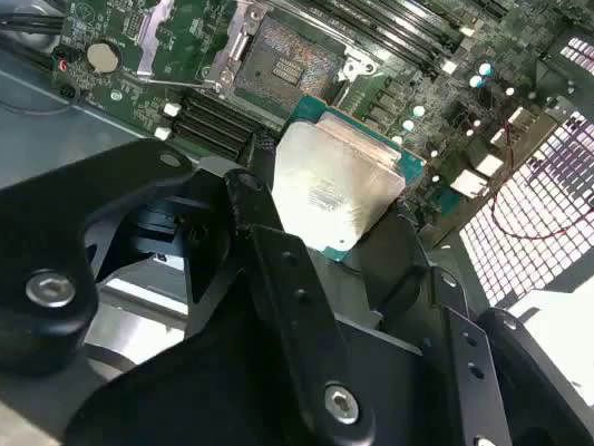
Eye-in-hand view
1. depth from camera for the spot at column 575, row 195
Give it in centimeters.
About 24.6 cm from the camera.
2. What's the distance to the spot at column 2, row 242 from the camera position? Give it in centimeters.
Approximately 6.2 cm.
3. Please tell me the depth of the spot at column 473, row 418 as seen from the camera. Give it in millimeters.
I'd say 72 mm.
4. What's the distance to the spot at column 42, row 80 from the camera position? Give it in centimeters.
Close to 30.8 cm.
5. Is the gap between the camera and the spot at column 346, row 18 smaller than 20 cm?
no
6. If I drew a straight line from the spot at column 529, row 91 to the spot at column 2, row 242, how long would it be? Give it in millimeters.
It's about 323 mm.
